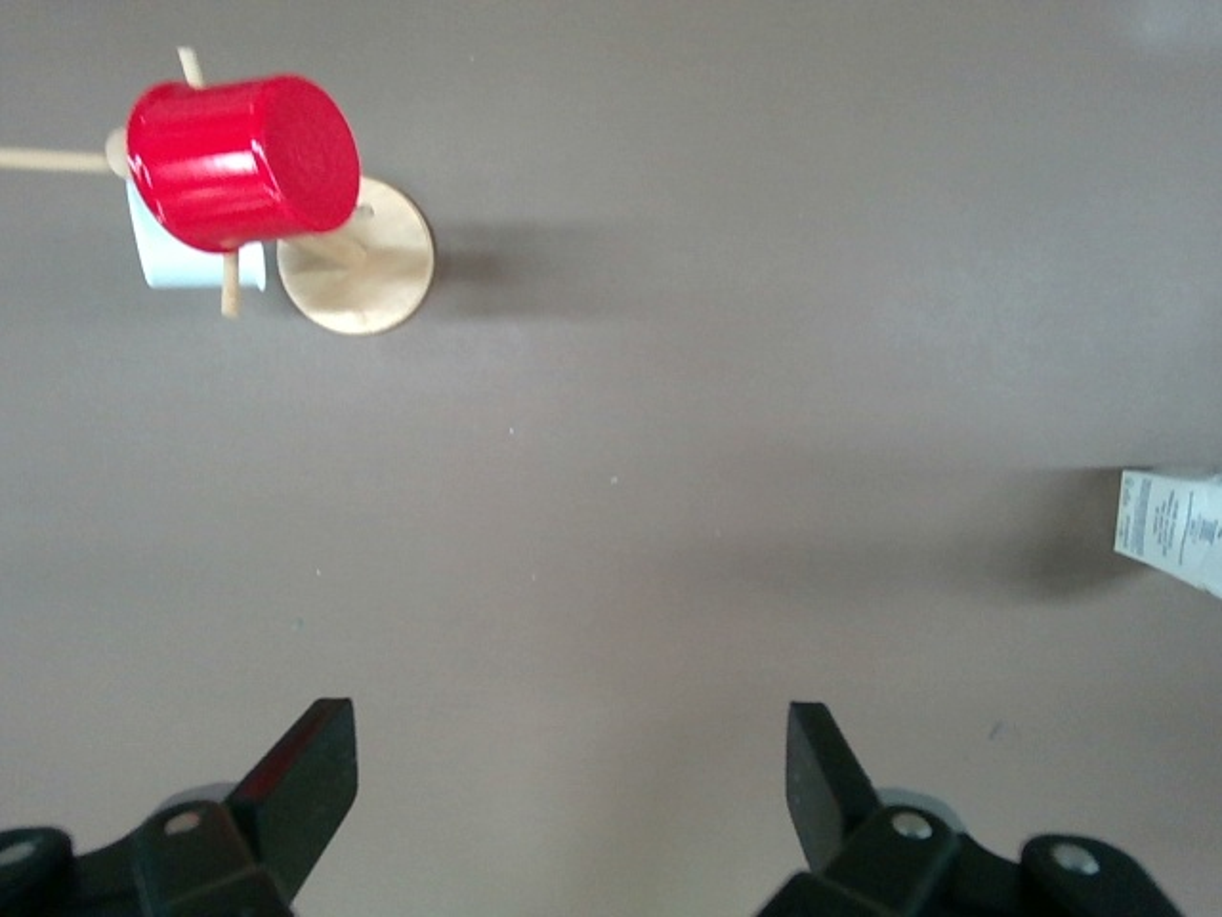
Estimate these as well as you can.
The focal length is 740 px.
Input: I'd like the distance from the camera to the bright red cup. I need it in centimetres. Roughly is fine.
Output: 31 cm
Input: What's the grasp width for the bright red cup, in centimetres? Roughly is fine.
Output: 6 cm
